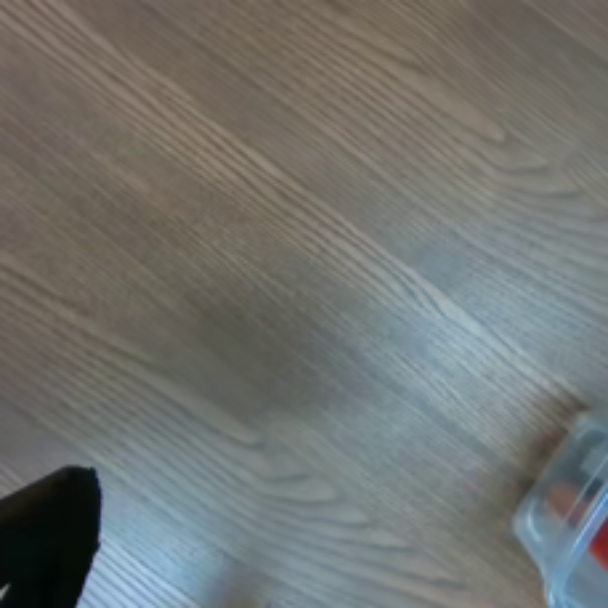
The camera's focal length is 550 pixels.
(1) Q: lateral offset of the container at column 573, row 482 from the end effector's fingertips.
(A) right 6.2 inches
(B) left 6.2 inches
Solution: A
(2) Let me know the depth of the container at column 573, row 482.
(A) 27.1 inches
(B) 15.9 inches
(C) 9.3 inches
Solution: B
